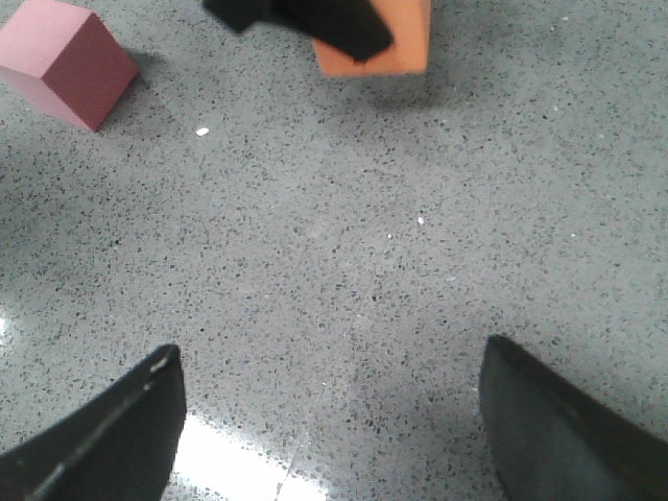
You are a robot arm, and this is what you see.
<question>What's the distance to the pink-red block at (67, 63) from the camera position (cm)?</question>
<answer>33.7 centimeters</answer>
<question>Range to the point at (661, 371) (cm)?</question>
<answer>25.6 centimeters</answer>
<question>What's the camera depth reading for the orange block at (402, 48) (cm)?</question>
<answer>25.0 centimeters</answer>
